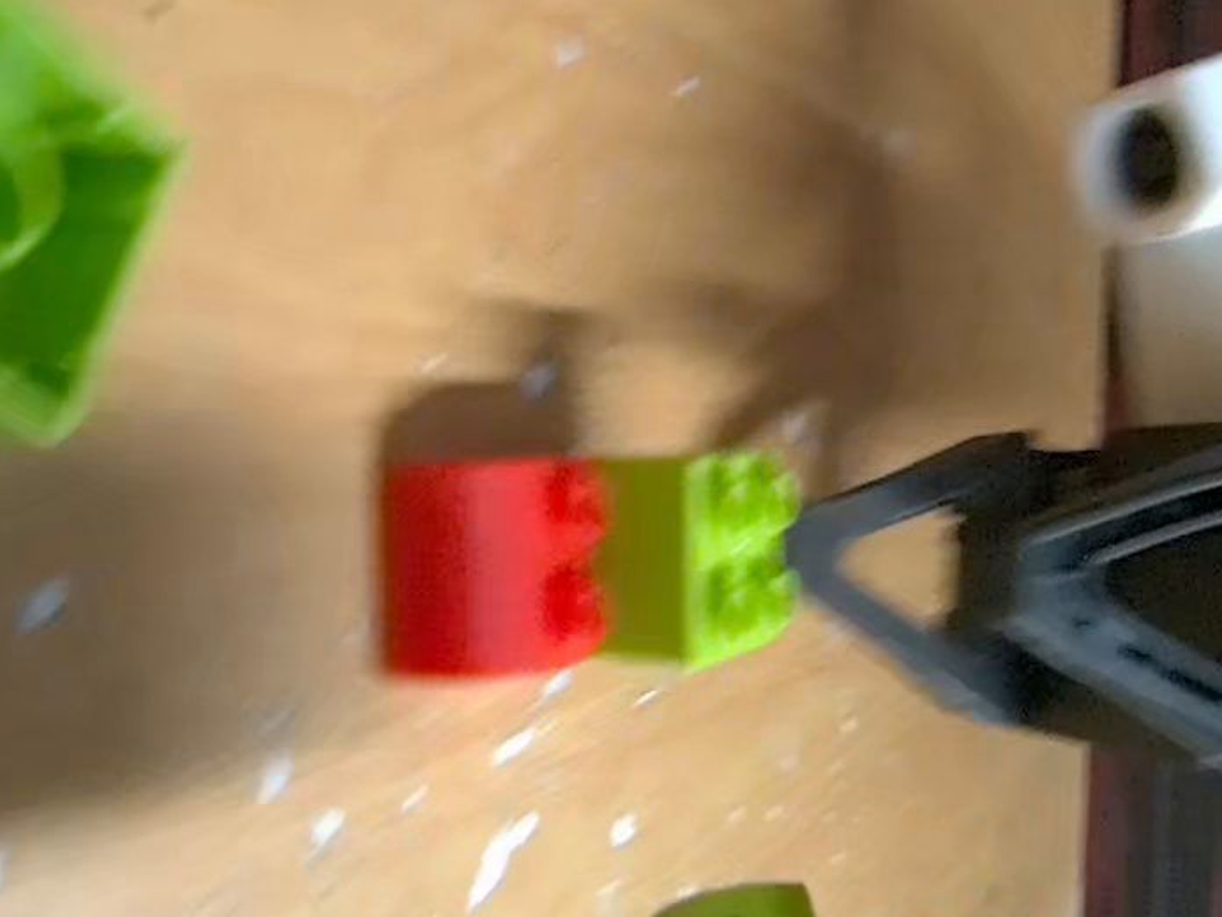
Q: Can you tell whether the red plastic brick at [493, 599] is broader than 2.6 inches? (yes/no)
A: no
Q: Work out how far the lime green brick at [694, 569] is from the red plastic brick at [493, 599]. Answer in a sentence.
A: The Euclidean distance from the lime green brick at [694, 569] to the red plastic brick at [493, 599] measures 1.3 inches.
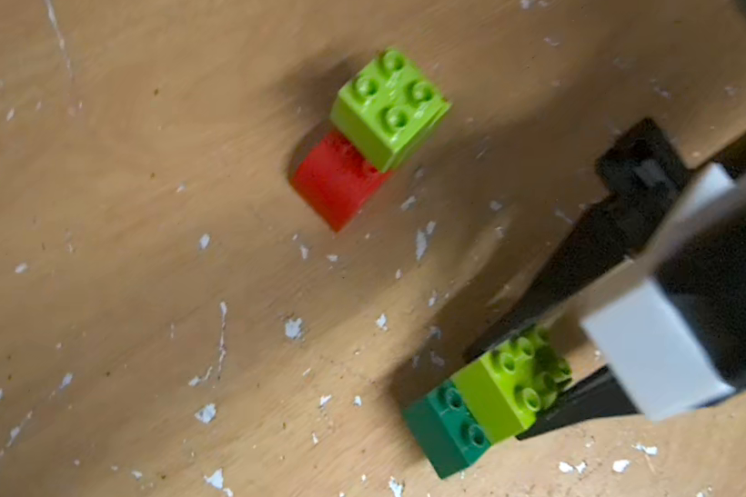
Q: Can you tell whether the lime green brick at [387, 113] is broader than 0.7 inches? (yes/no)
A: yes
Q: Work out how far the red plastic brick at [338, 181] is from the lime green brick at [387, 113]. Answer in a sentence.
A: The Euclidean distance from the red plastic brick at [338, 181] to the lime green brick at [387, 113] measures 1.7 inches.
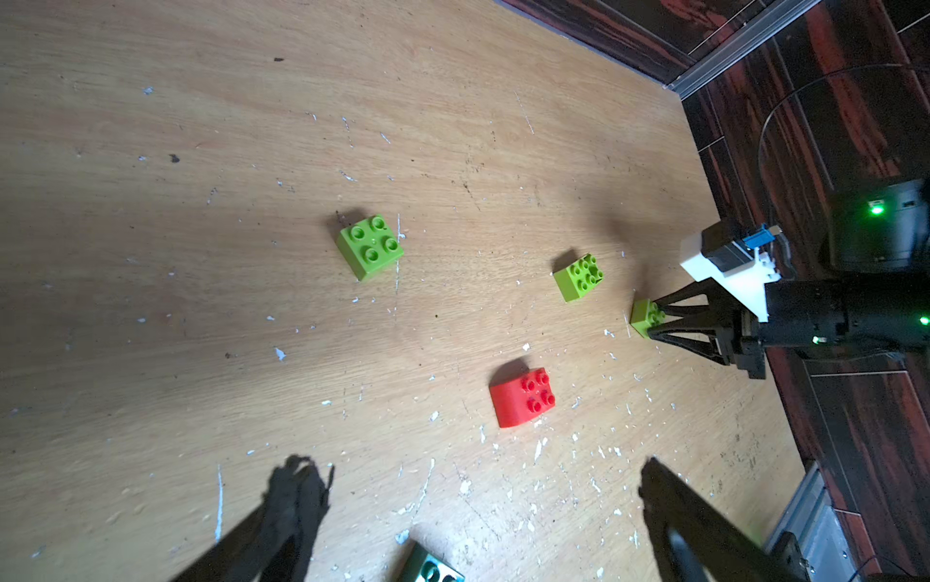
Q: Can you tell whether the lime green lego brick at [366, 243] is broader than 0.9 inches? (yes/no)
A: yes
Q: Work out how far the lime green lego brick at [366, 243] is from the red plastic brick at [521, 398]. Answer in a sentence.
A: The Euclidean distance from the lime green lego brick at [366, 243] to the red plastic brick at [521, 398] measures 6.3 inches.
